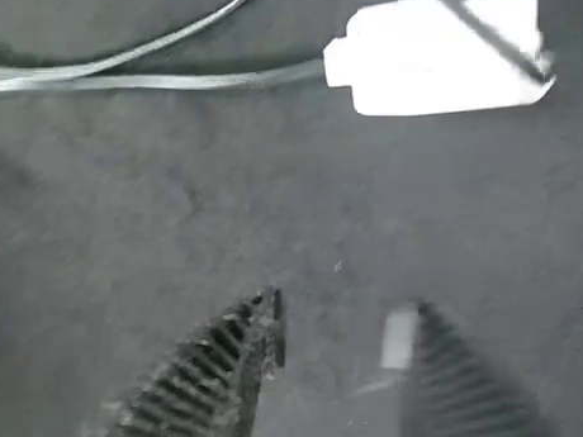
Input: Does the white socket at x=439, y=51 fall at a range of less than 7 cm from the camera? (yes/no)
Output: No.
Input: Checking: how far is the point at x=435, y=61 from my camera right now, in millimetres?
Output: The depth is 164 mm.
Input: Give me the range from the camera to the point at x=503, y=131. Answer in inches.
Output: Looks like 7.2 in.
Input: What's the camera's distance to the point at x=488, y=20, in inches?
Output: Depth: 6.2 in.
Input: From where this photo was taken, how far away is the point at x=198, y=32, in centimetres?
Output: The point at x=198, y=32 sits about 17.8 cm away.
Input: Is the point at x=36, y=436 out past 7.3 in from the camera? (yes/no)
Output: Yes.
